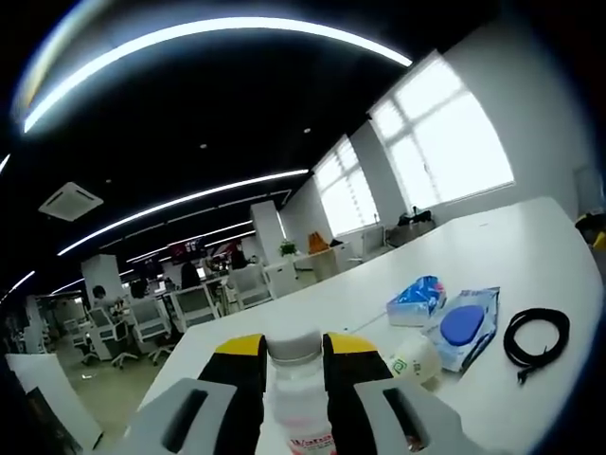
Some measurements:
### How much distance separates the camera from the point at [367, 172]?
~3.25 meters

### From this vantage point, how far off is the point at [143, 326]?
~2.07 meters

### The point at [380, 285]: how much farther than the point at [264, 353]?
~0.58 meters

